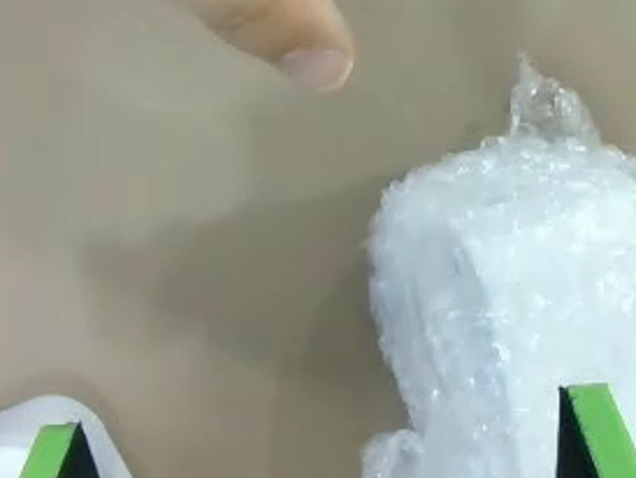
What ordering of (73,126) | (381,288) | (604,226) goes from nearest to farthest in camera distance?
1. (604,226)
2. (381,288)
3. (73,126)

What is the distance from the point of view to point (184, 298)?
0.259 meters

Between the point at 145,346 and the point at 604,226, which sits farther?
the point at 145,346

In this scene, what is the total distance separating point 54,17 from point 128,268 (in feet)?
0.266

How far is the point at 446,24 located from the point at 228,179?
81mm

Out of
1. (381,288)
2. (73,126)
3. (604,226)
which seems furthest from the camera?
(73,126)

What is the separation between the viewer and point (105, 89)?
0.249m

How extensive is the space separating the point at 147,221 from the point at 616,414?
0.165m

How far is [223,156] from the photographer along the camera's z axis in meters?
0.253

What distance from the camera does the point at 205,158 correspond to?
253mm

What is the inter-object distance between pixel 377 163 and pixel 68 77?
3.87 inches

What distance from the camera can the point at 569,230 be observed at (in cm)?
17.6

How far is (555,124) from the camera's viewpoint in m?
0.253

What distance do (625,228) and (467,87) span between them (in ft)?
0.288

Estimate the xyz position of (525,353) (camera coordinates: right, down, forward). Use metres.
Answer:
(0.044, 0.025, 0.177)

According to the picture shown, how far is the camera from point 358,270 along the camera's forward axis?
25.9 cm

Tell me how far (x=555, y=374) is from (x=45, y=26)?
0.179m

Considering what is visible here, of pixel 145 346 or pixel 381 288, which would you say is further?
pixel 145 346

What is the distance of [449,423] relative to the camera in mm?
195

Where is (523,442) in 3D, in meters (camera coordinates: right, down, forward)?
(0.045, 0.045, 0.180)

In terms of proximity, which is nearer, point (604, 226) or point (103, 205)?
point (604, 226)

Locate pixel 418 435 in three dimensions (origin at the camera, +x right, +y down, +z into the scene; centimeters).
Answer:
(2.6, 5.0, 21.1)

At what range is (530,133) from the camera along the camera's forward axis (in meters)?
0.253
